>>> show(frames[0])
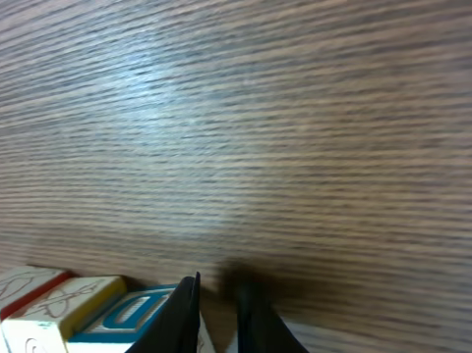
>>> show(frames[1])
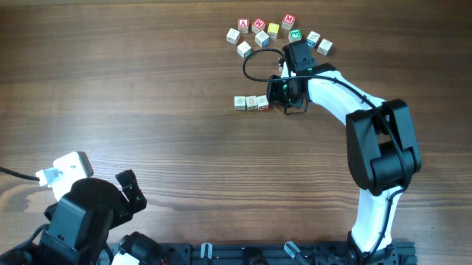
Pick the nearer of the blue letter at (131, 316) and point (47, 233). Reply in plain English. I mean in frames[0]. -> The blue letter at (131, 316) is the nearer one.
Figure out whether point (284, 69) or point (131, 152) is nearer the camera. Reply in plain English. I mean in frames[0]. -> The nearer one is point (284, 69).
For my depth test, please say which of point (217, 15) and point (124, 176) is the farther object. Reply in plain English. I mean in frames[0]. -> That's point (124, 176).
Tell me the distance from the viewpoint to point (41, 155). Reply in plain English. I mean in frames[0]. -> It's 0.121 m away.
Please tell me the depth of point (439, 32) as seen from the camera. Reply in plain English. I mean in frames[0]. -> 0.068 m from the camera.
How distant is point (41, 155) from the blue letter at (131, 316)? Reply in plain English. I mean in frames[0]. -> Roughly 0.072 m in a straight line.
